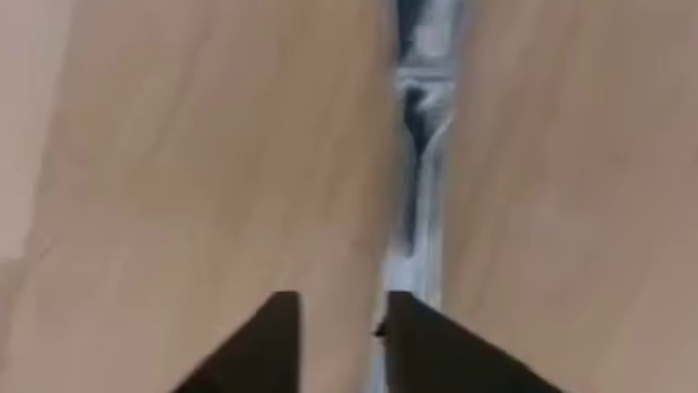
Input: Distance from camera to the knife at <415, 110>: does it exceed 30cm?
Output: no
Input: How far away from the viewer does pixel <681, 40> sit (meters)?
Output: It's about 0.139m away.
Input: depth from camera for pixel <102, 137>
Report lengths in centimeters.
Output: Roughly 13.4cm.
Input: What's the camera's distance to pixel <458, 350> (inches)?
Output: Roughly 3.2in from the viewpoint.
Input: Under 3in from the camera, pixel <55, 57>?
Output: no
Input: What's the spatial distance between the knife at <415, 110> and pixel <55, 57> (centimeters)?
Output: ~7.7cm
